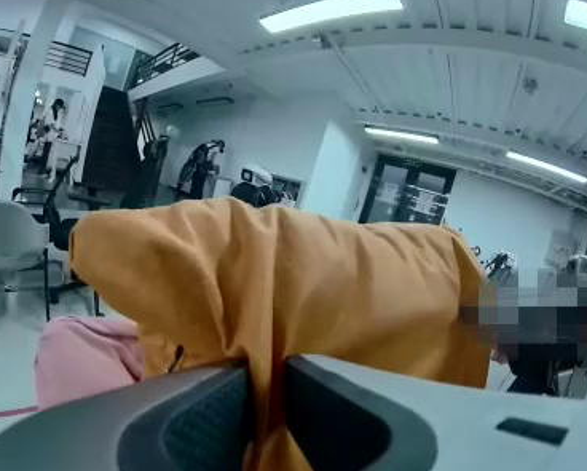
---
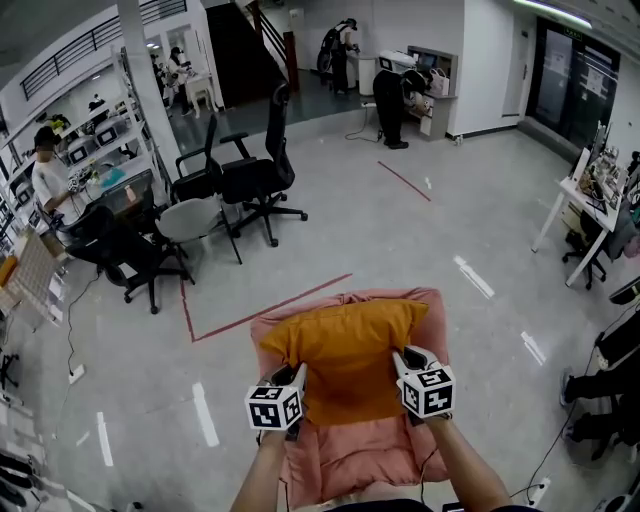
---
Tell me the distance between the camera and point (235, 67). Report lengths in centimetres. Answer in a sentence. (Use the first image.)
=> As far as I can tell, point (235, 67) is 295 centimeters from the camera.
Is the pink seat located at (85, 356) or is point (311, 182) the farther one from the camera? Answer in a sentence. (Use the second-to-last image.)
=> Of the pink seat located at (85, 356) and point (311, 182), the one sitting further away is point (311, 182).
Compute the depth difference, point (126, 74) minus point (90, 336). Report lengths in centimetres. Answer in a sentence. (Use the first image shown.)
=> Seen from the camera, point (126, 74) lies further off than point (90, 336) by about 570 centimeters.
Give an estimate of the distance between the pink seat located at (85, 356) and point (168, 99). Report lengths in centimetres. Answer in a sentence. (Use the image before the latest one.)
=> distance from the pink seat located at (85, 356) to point (168, 99) is roughly 677 centimeters
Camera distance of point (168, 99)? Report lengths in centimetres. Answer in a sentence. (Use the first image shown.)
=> The distance between the lens and point (168, 99) is 515 centimeters.
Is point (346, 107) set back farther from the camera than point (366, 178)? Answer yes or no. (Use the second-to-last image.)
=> No.
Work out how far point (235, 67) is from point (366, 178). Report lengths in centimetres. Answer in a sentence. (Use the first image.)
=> The distance from point (235, 67) to point (366, 178) is 372 centimeters.
